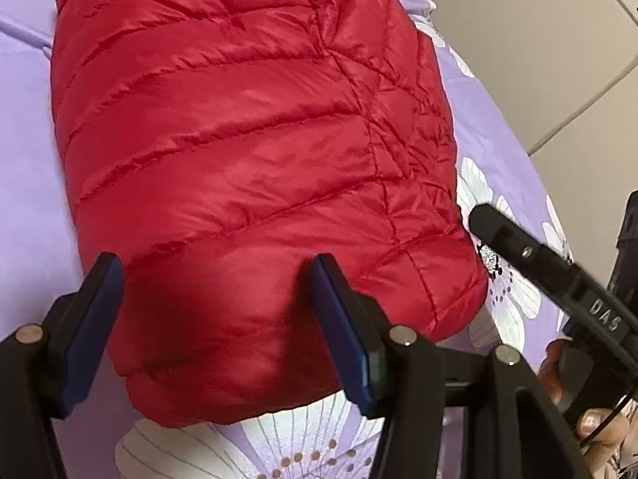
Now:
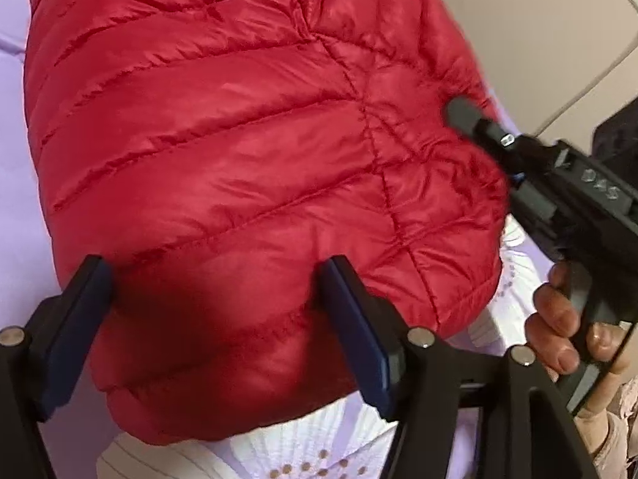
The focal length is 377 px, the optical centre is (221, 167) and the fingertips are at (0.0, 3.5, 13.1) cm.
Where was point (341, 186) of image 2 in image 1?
[347, 191]
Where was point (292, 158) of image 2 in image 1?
[305, 163]
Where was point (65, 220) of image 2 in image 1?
[90, 212]
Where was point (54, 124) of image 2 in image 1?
[81, 120]
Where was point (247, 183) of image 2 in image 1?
[263, 184]
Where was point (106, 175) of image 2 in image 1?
[131, 171]
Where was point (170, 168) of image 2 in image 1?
[192, 166]
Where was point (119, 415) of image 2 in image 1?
[137, 399]
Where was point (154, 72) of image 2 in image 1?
[180, 75]
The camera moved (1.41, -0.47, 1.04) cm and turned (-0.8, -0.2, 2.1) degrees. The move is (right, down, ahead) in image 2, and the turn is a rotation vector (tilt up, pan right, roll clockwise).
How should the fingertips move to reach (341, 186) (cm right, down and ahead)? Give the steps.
Same point in image 1: (347, 191)
Lens distortion: too large to triangulate
Estimated depth ≈ 13.3 cm
Right of the camera ≈ 4.4 cm
Down from the camera ≈ 0.7 cm
From the fingertips = (right, down, depth) − fingertips = (4.4, 0.7, 13.3) − (0.0, 3.5, 13.1) = (4.4, -2.8, 0.2) cm
Between the fingers? no
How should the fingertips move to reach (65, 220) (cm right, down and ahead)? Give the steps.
Same point in image 1: (90, 212)
Lens distortion: too large to triangulate
Estimated depth ≈ 13.4 cm
Right of the camera ≈ -6.0 cm
Down from the camera ≈ 2.0 cm
From the fingertips = (right, down, depth) − fingertips = (-6.0, 2.0, 13.4) − (0.0, 3.5, 13.1) = (-6.0, -1.5, 0.3) cm
Between the fingers? no
